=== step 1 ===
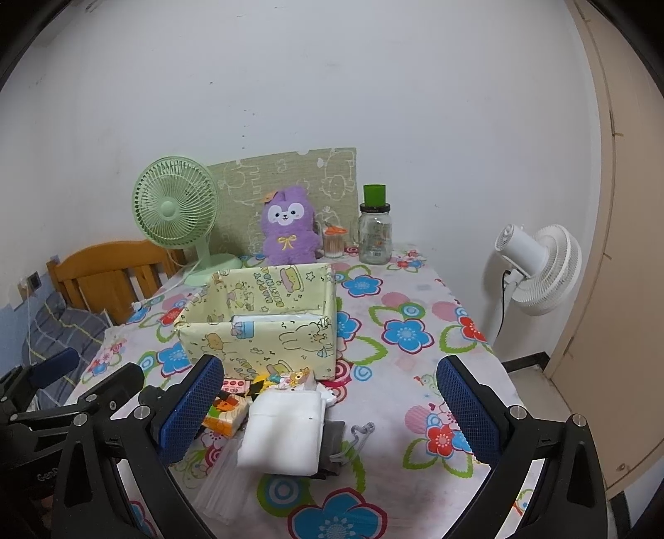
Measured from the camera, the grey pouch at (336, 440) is 8.2 in away.
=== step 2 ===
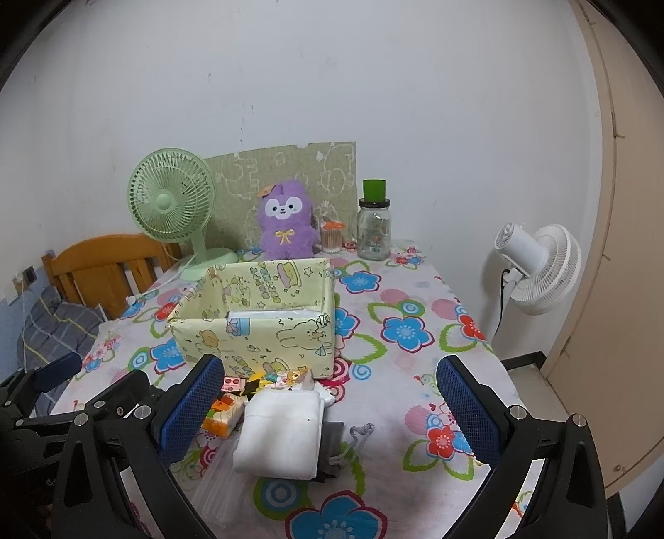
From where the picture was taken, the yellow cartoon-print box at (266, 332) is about 10.1 in away.
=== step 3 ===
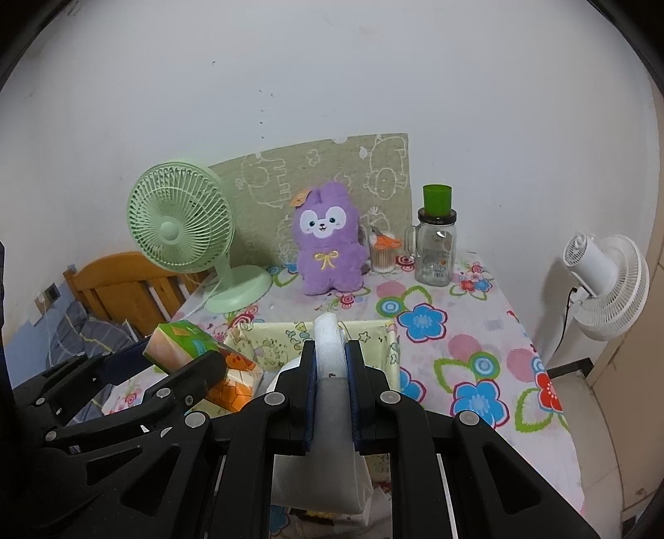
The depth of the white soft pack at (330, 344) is 4.1 in.
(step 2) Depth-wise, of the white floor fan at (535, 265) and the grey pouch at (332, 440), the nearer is the grey pouch.
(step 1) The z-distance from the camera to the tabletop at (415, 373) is 12.0 in.
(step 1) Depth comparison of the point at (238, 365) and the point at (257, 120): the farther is the point at (257, 120).
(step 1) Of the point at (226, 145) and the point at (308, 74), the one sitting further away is the point at (226, 145).
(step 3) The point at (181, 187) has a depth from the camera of 13.1 in.
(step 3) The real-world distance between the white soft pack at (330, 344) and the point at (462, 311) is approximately 14.5 in.
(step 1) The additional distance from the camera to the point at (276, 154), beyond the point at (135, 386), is 19.6 in.
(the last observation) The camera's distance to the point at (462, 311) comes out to 15.5 in.
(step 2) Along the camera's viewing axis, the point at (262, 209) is 23.5 in out.
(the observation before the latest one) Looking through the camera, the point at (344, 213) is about 26.9 in away.
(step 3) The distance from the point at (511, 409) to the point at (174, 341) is 13.9 in.
